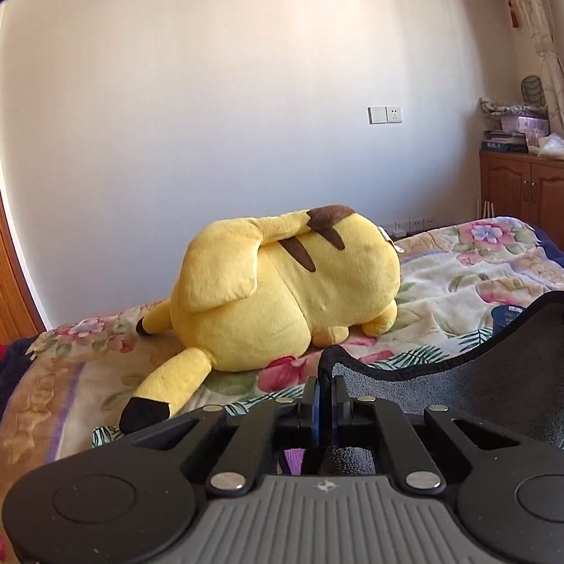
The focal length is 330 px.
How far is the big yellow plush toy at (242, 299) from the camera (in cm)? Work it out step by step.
Physical size ≈ 22.6 cm
Edges: (212, 223), (268, 365)
Size in the image = sqrt((268 - 212)^2 + (365 - 223)^2) = 153 px
Distance from the camera = focal length * physical size / size in the image = 330 * 22.6 / 153 = 48.7 cm
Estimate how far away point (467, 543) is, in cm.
4.1
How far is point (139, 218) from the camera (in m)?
1.250
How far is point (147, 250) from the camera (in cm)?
132.0
